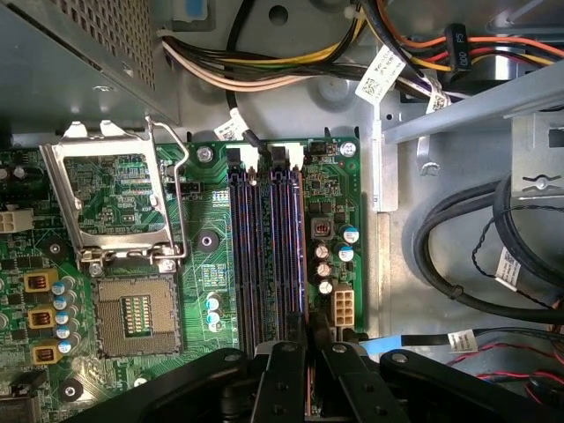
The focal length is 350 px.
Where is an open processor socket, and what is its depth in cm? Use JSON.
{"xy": [133, 308], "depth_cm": 17.7}
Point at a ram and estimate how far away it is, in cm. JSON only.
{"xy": [300, 256], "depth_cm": 16.8}
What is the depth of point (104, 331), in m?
0.177
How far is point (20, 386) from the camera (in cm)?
17.2
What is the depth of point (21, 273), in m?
0.172
